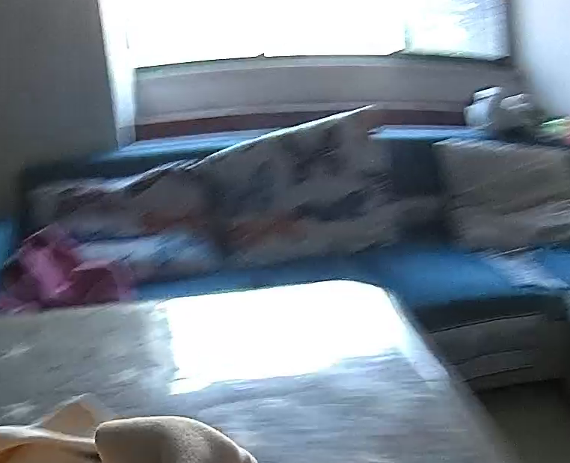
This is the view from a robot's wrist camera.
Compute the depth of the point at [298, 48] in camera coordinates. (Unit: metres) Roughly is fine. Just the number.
2.71

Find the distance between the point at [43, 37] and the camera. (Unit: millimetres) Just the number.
1829

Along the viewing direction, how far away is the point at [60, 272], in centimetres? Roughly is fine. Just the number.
148

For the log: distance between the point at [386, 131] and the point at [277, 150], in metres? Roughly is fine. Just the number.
0.48

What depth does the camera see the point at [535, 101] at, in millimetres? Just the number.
2733

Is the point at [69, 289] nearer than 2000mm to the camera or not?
Yes

